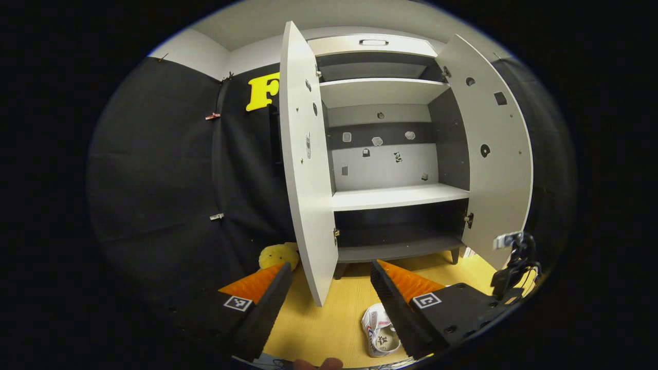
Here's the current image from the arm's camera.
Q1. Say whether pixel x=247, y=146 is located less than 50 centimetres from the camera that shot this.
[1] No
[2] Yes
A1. [1] No

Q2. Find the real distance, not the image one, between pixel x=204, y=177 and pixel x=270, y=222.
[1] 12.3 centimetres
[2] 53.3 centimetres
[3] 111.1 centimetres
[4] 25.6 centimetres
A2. [2] 53.3 centimetres

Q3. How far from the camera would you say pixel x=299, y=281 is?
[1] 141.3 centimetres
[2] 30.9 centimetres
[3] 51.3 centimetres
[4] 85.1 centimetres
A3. [3] 51.3 centimetres

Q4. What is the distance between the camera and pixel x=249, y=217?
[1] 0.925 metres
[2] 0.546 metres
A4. [1] 0.925 metres

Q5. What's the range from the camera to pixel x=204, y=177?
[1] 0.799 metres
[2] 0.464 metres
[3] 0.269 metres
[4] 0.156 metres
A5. [1] 0.799 metres

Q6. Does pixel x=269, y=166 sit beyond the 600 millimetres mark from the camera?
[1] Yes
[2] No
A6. [1] Yes

